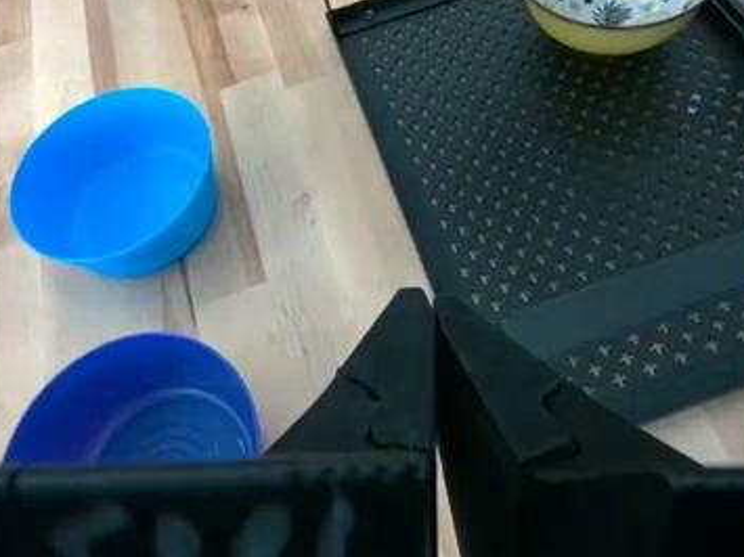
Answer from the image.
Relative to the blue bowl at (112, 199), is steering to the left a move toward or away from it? Toward
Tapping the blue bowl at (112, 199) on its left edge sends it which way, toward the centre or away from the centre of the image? Toward the centre
